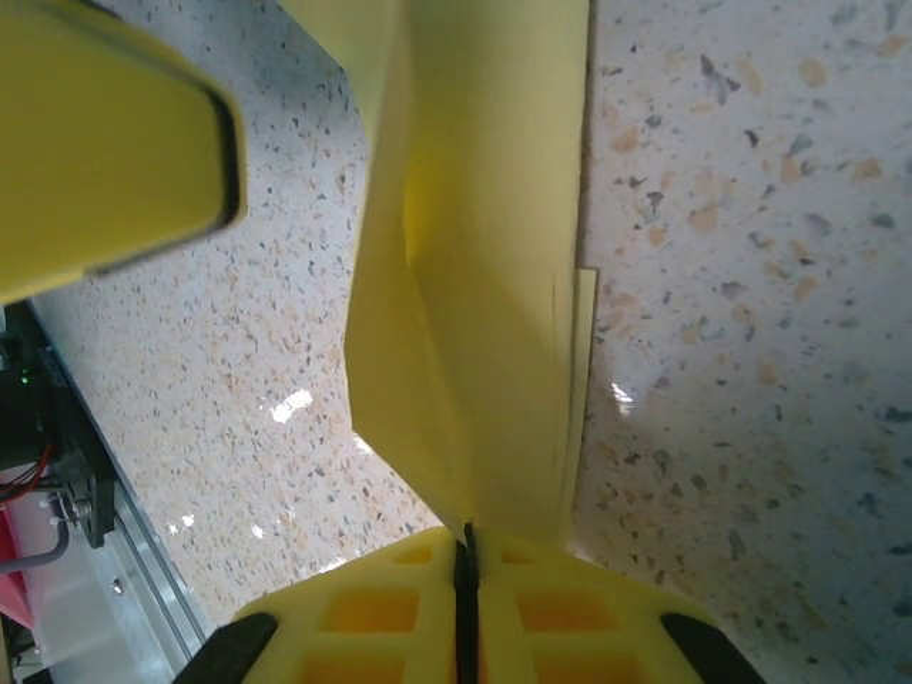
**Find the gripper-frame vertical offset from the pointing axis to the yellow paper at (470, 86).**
Move the gripper 2.8 in up.

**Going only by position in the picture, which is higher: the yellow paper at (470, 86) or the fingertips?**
The yellow paper at (470, 86) is higher in the picture.

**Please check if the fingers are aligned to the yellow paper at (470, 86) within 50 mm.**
No

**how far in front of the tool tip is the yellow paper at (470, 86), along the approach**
Estimated 1.4 in.

